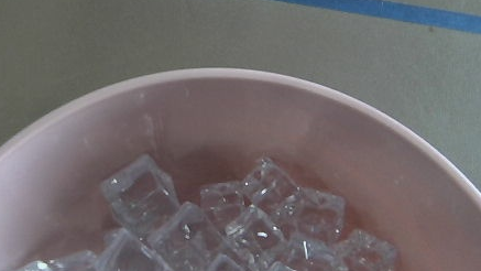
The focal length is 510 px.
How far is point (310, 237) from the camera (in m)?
0.21
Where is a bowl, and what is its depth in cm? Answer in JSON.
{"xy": [32, 204], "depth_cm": 18.6}
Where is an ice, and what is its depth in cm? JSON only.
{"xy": [140, 193], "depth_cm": 21.2}
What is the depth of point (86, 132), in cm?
17.4
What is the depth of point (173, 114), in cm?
18.3
